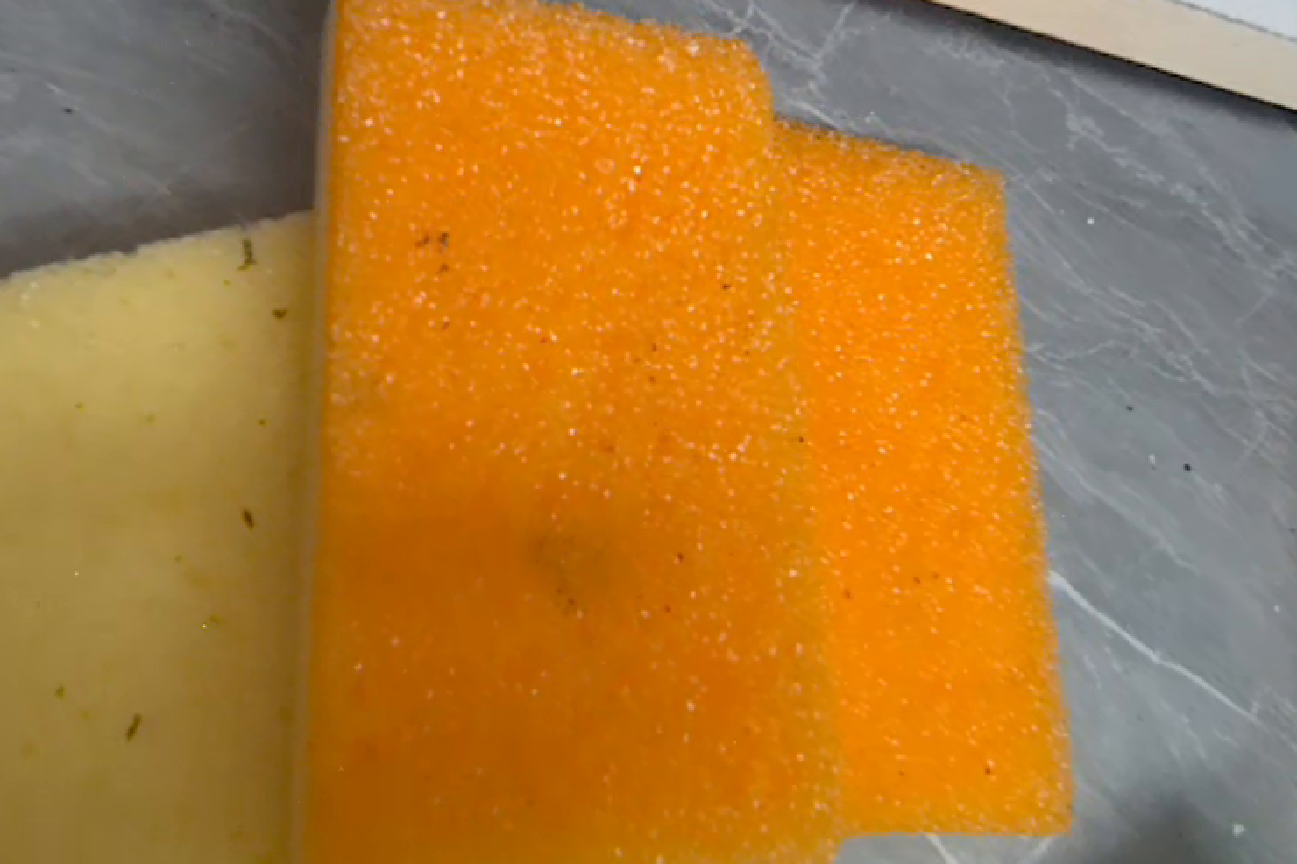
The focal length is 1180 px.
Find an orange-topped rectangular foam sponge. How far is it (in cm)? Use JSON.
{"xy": [570, 666], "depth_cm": 14.7}
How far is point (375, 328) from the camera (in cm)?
14.9
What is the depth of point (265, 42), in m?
0.202
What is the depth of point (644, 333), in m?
0.166
